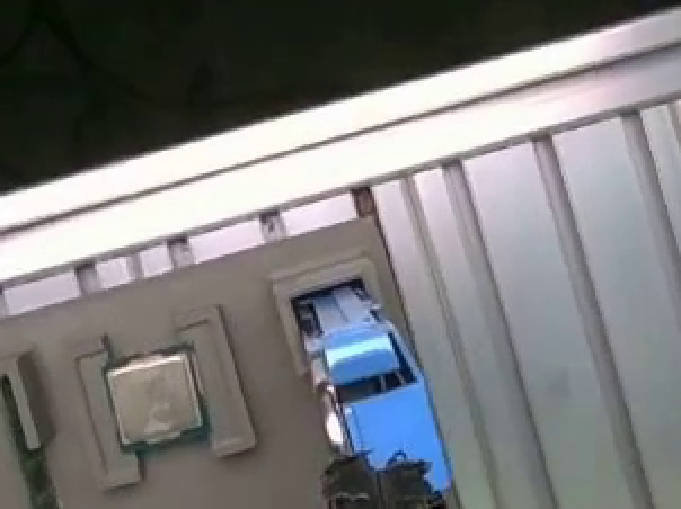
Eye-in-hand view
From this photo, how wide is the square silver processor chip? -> Best guess: 3.3 centimeters.
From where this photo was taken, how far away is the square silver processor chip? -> Roughly 34.8 centimeters.
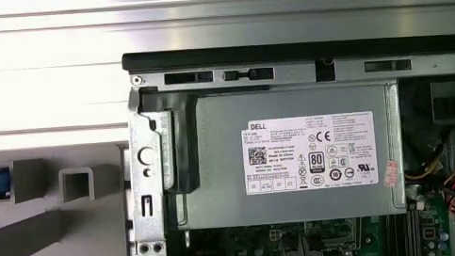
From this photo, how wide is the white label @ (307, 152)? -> Best guess: 4.1 centimeters.
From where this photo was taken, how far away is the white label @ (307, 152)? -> Roughly 21.5 centimeters.
